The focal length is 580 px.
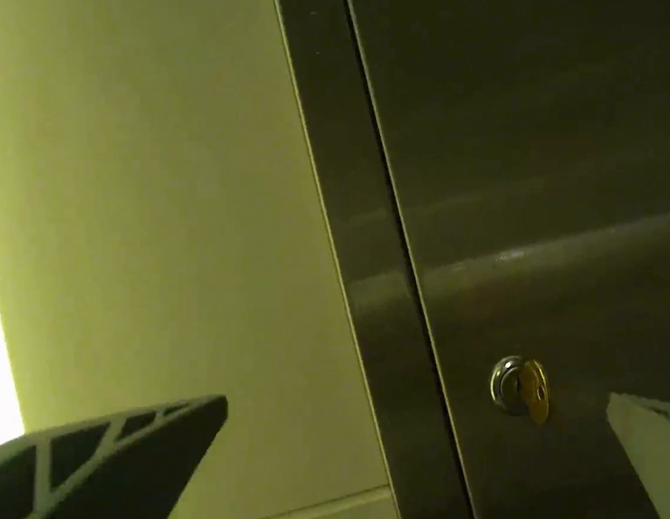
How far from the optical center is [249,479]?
206 mm

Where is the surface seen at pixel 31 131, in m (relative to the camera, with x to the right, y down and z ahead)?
(-0.112, -0.046, 0.212)

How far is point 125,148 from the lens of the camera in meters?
0.212

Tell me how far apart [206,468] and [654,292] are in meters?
0.180

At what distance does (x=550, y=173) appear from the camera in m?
0.209

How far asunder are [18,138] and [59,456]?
164mm

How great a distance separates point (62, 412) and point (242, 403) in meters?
0.064

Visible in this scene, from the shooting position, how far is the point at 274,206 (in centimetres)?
21.1

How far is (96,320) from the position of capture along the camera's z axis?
0.208 meters

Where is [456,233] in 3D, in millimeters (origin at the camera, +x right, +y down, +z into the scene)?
(44, -9, 207)

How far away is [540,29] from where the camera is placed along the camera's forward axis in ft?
0.698

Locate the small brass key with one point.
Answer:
(534, 394)

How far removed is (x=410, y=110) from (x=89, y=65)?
12.0 centimetres

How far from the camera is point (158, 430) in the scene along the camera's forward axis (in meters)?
0.094

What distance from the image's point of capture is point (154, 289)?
20.9 cm
